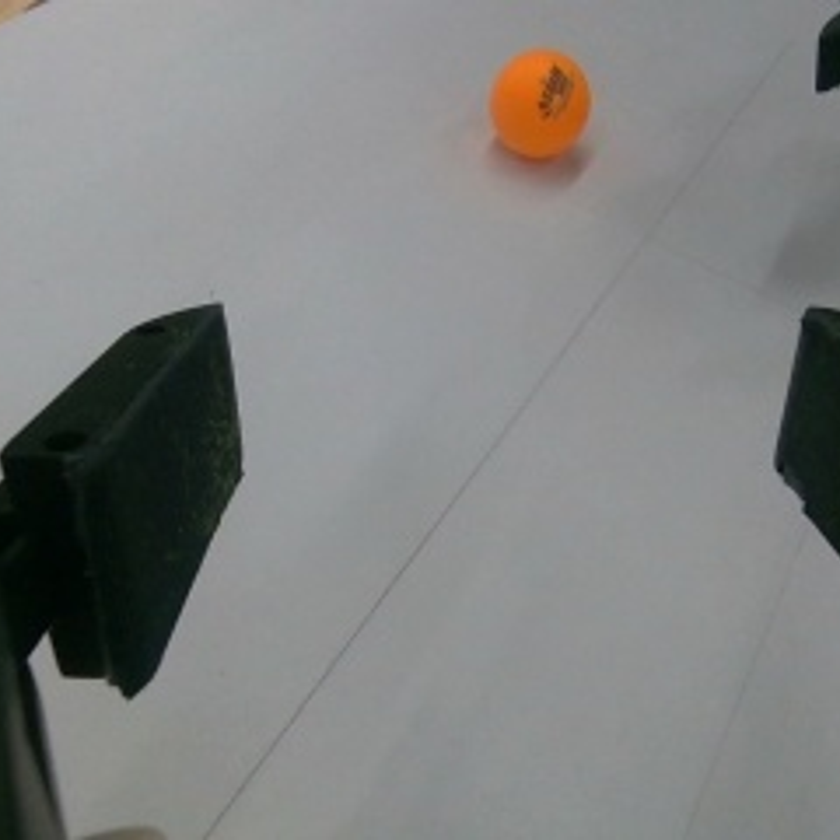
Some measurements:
How wide must the gripper open to fit around the orange ball seen at (x=540, y=89) in millimetres?
38 mm
